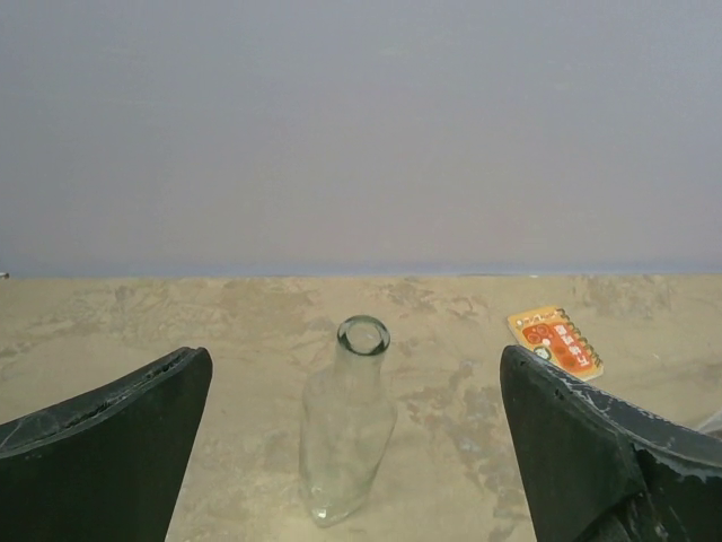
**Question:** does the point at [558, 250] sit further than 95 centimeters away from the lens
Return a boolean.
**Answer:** False

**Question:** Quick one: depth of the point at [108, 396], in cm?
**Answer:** 10.1 centimeters.

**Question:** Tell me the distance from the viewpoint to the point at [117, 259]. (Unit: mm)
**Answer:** 596 millimeters.

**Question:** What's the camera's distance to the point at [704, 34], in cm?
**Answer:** 46.0 centimeters.

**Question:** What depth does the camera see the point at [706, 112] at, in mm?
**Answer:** 526 millimeters.

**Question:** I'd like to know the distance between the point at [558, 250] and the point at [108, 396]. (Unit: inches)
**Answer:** 25.8 inches.

